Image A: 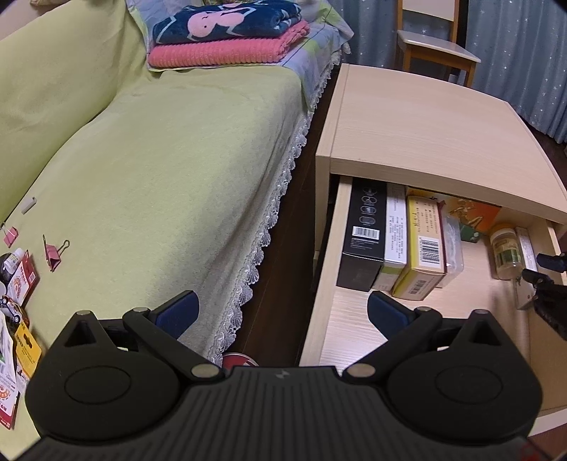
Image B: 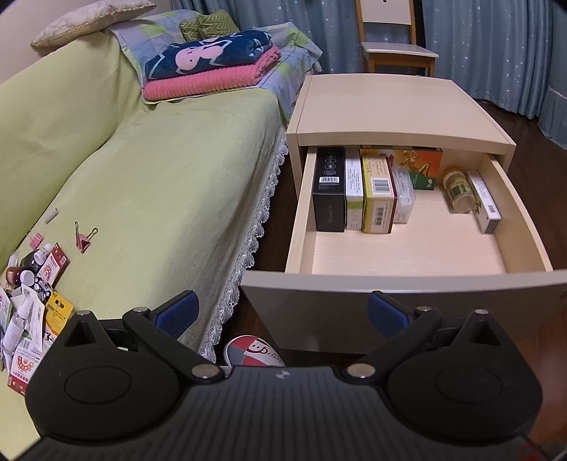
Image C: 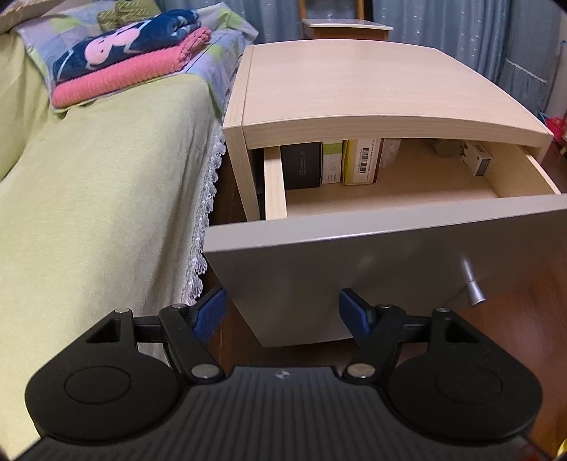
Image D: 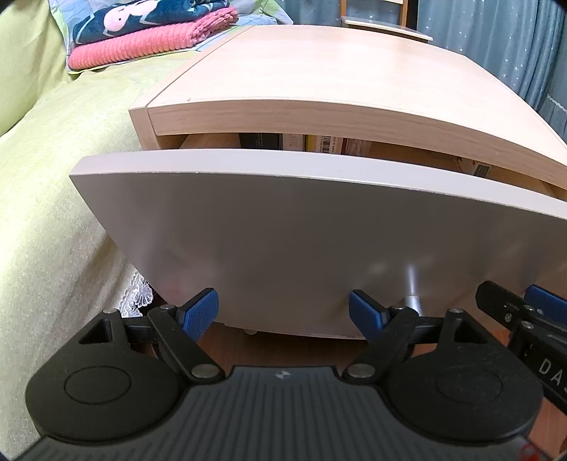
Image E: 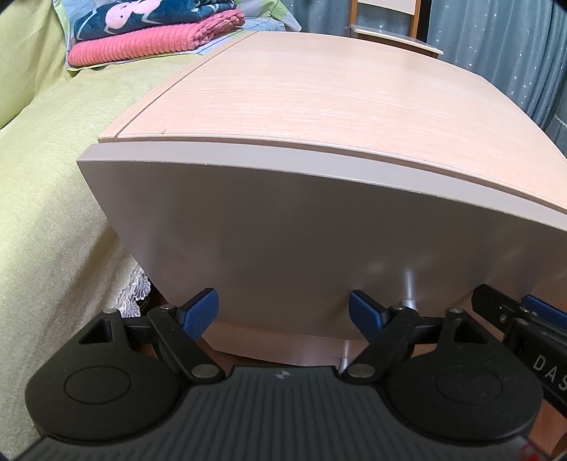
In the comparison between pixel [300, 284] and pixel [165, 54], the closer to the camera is pixel [300, 284].
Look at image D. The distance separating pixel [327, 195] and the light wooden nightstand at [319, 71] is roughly 122 mm.
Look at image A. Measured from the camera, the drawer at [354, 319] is 290 mm away.
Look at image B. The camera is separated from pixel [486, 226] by 322 mm.
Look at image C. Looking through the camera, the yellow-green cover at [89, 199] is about 260 mm away.
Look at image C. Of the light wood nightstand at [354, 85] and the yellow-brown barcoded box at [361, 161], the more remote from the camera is the yellow-brown barcoded box.
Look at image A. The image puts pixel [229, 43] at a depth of 596 mm.
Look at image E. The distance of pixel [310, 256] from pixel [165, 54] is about 689 mm.
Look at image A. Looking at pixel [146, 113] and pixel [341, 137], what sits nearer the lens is pixel [341, 137].
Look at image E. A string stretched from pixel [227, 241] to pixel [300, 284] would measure 46 mm.
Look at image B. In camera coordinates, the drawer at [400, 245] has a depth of 364 mm.
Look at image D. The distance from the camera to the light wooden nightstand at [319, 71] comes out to 157 mm.
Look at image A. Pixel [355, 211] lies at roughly 277 mm from the camera.
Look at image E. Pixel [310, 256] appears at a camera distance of 119 mm.
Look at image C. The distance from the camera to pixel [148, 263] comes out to 298 mm.
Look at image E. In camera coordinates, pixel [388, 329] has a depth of 82 mm.
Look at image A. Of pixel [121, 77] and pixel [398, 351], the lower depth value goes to pixel [398, 351].
